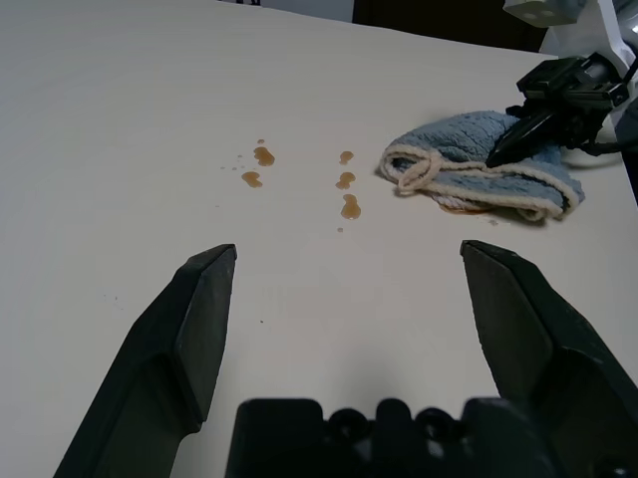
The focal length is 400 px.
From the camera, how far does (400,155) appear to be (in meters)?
0.338

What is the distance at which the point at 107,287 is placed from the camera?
0.220 metres

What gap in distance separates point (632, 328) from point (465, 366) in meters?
0.111

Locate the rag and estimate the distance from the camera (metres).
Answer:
(478,164), 0.322 metres

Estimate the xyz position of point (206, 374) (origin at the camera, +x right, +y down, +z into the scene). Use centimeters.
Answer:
(-2.7, 3.2, 9.4)

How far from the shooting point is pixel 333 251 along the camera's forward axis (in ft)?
0.848

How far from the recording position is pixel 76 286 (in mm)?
218

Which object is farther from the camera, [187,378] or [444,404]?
[444,404]

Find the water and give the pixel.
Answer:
(349, 204)

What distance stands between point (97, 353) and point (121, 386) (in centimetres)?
13.9

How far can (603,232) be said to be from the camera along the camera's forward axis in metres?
0.297

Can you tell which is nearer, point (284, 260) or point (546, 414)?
point (546, 414)

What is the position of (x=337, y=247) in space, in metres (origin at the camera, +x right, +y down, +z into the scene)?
(0.012, 0.004, 0.262)

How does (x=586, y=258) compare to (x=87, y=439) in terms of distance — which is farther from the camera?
(x=586, y=258)

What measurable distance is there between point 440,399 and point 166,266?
0.168 m

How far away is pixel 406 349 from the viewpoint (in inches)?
8.05

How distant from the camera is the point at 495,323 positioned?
0.326 feet

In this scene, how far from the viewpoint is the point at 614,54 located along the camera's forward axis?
1.000 feet

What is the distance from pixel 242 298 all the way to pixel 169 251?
0.061m
